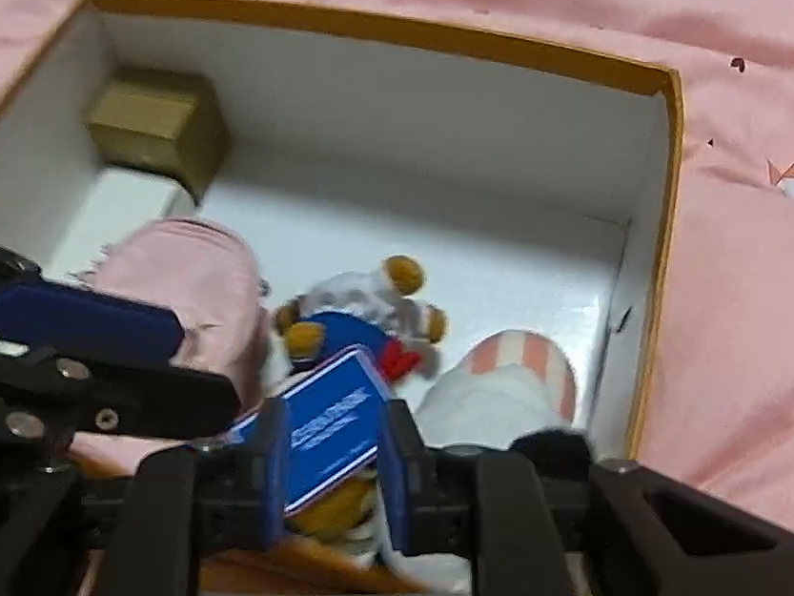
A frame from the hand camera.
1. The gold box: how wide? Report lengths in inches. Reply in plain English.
About 2.3 inches, judging by the image.
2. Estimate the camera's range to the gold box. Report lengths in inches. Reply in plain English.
Maybe 14.6 inches.
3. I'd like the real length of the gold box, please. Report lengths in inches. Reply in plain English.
About 3.2 inches, I think.
